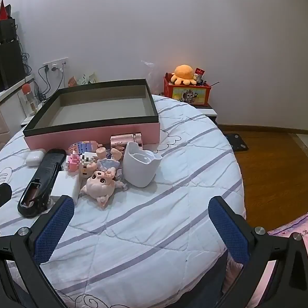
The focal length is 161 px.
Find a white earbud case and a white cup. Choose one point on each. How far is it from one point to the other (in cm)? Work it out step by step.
White earbud case: at (35, 157), depth ≈ 26.7 cm
White cup: at (141, 166), depth ≈ 21.4 cm
Gap in the image plane ≈ 20.6 cm
Depth gap = 26.7 - 21.4 = 5.3 cm
Total distance = √(gap in the image plane² + depth gap²) = √(20.6² + 5.3²) = 21.3 cm
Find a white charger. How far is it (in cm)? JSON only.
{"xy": [66, 183], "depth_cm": 22.1}
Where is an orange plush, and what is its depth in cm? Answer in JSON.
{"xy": [184, 74], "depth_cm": 100.7}
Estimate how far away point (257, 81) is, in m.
1.165
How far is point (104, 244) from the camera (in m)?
0.169
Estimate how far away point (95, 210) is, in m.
0.207
